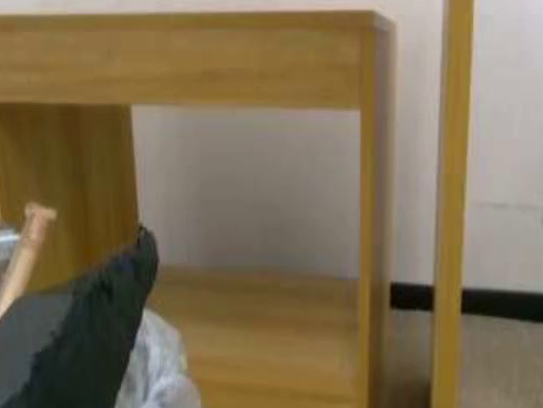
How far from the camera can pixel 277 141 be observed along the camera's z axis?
1230 mm

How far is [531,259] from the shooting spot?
1126mm

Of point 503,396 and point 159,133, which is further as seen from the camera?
point 159,133

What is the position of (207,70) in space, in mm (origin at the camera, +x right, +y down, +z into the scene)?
(-79, -129, 722)

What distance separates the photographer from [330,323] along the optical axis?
93.8 centimetres

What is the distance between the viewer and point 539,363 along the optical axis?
3.191 feet

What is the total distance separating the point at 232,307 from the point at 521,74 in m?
0.691

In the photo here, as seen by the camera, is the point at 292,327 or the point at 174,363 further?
the point at 292,327

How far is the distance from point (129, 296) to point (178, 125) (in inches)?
47.23

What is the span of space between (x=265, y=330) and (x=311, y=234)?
1.157 feet

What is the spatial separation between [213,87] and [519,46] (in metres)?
0.696

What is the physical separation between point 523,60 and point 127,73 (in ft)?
2.580

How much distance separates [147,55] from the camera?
743 millimetres

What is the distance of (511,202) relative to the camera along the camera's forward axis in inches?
44.31

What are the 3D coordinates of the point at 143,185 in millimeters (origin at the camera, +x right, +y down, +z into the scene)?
(-302, -31, 1345)

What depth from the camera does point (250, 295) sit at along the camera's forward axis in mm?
1052

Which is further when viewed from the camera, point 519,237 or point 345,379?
point 519,237

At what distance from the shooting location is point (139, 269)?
12.2cm

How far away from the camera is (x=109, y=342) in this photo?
0.106 meters

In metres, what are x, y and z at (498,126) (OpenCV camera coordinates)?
(0.486, -0.125, 1.112)

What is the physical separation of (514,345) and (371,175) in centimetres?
56.1

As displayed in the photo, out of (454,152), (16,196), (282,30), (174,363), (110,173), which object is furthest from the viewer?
(110,173)

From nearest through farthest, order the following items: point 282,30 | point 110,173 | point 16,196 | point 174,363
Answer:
point 174,363
point 282,30
point 16,196
point 110,173
